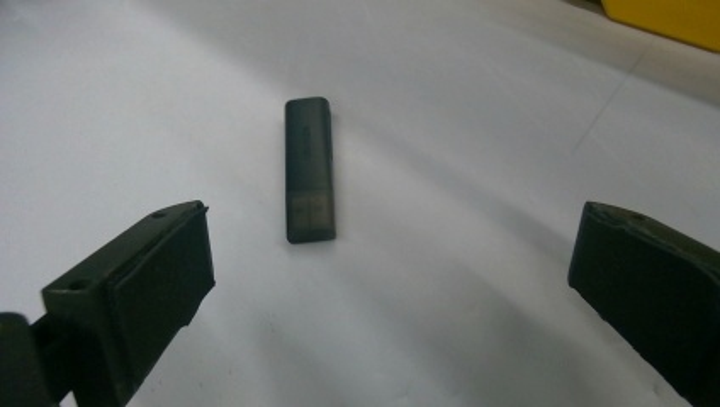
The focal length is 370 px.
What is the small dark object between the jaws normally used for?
Storing and transferring data
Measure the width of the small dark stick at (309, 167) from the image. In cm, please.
1.6
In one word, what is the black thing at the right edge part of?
Gripper
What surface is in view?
It is a smooth, pale whitish-grey surface.
